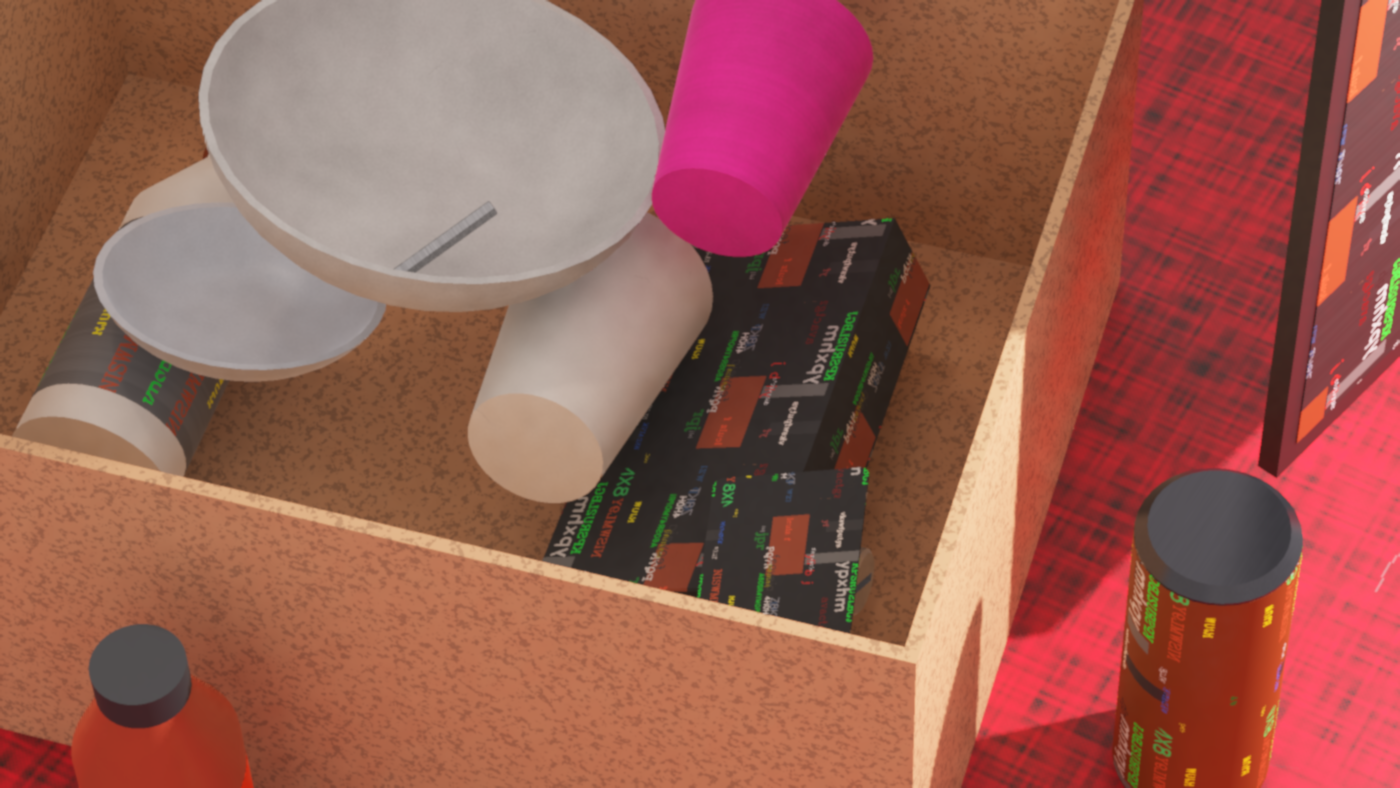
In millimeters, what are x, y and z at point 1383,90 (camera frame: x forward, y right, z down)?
(1239, 209, -93)

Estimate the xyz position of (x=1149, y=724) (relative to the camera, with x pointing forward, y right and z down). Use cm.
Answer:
(132.4, 14.7, 10.8)

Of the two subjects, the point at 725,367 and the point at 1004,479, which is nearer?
the point at 1004,479

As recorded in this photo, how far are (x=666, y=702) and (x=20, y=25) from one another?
389 millimetres

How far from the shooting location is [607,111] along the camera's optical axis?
1.41 metres

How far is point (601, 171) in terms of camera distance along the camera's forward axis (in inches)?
55.28

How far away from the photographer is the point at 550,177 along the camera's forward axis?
1.41 m

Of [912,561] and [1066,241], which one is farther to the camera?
[912,561]

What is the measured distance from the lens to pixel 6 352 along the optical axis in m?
1.50

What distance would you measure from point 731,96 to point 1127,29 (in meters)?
0.14

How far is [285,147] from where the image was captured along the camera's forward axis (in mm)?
1398

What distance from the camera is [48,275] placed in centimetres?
152.0

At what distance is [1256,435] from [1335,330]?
0.473ft

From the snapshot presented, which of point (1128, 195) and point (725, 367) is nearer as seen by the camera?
point (725, 367)

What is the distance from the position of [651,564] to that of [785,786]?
12.3cm

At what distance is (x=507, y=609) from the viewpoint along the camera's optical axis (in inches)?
48.94

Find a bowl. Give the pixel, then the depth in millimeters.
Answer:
[225, 297], 1435 millimeters

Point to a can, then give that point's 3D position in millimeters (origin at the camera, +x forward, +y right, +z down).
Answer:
(1205, 632), at (1271, 159, 75)

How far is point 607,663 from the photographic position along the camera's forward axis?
125.0 cm
